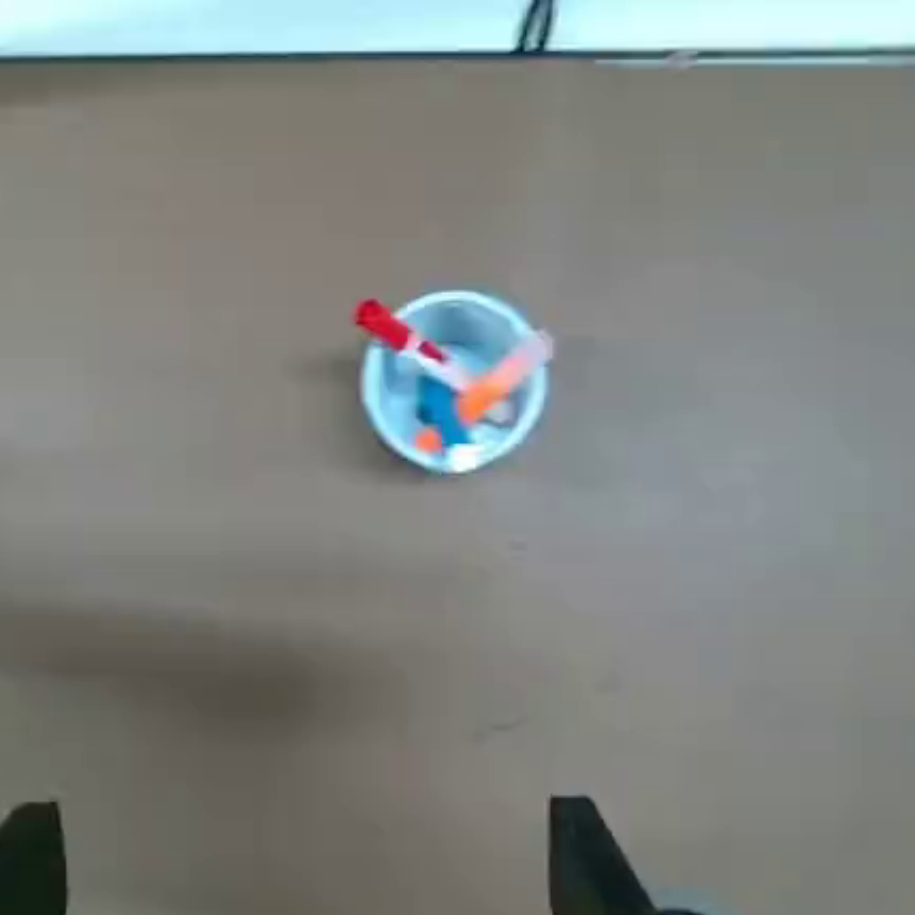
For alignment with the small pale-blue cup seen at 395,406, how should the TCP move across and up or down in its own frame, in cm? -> right: 2.7 centimeters, then up: 7.9 centimeters
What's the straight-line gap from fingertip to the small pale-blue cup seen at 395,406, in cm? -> roughly 31.8 centimeters
